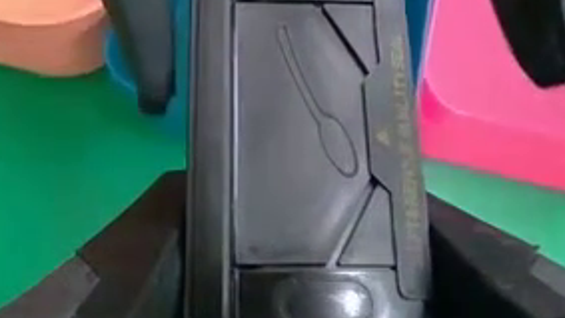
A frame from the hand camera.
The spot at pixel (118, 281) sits 6.9 cm from the camera.
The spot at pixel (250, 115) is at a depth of 8.4 cm.
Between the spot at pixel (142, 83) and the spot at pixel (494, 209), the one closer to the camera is the spot at pixel (142, 83).
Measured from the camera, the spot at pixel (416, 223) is 8.5 cm away.
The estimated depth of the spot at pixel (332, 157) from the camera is 8.4 cm.
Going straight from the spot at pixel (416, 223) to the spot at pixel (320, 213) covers 1.2 cm.
